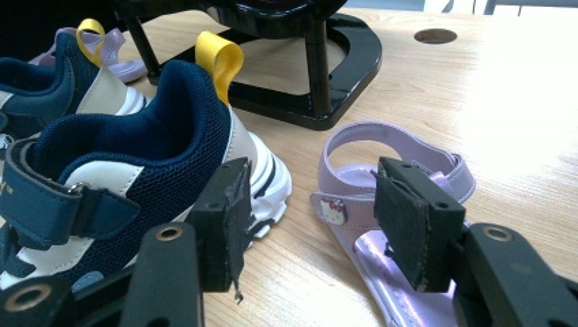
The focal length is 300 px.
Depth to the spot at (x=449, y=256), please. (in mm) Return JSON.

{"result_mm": 74}

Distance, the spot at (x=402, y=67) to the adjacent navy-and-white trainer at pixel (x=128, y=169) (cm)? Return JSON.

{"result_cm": 30.0}

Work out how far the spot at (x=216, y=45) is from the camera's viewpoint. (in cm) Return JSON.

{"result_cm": 15.0}

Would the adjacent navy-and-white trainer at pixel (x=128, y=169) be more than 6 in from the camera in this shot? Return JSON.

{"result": false}

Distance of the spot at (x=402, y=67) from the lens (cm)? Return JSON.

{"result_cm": 32.7}

